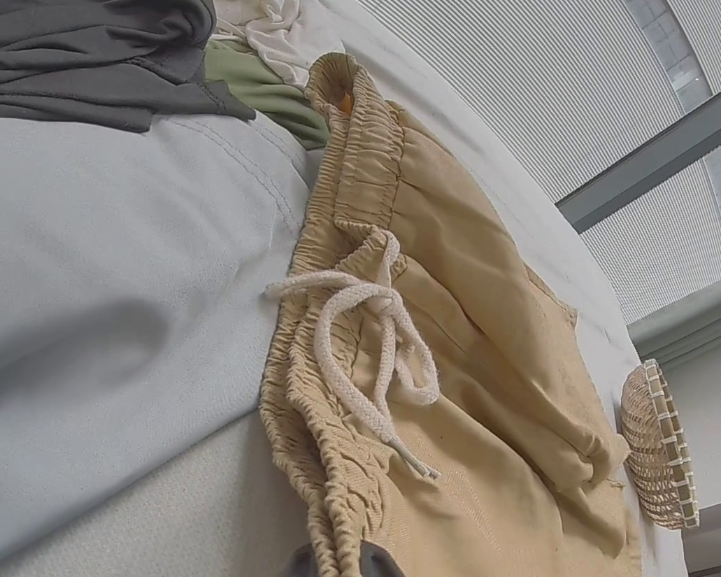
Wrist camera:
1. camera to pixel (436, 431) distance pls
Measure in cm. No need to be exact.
Depth: 16 cm.
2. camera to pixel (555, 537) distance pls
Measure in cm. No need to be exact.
Depth: 20 cm.
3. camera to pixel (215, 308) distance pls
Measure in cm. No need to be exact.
Depth: 13 cm.
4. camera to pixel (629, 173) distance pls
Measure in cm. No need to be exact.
Depth: 120 cm.
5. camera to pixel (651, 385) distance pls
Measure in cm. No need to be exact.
Depth: 43 cm.
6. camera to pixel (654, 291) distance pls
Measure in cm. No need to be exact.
Depth: 145 cm.
